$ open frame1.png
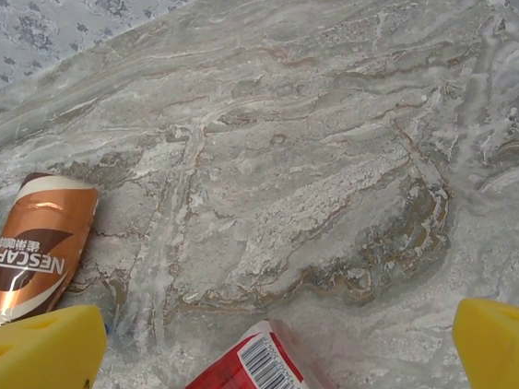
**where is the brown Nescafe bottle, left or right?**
left

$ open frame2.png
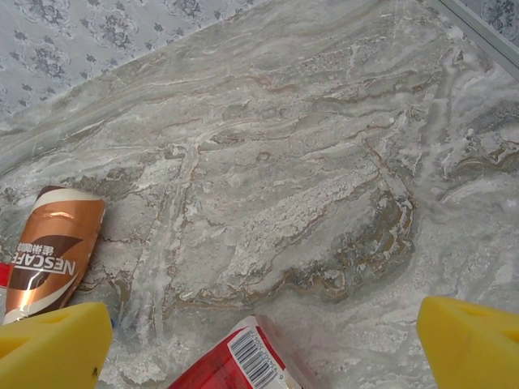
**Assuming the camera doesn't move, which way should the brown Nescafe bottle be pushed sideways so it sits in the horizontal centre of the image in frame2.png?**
right

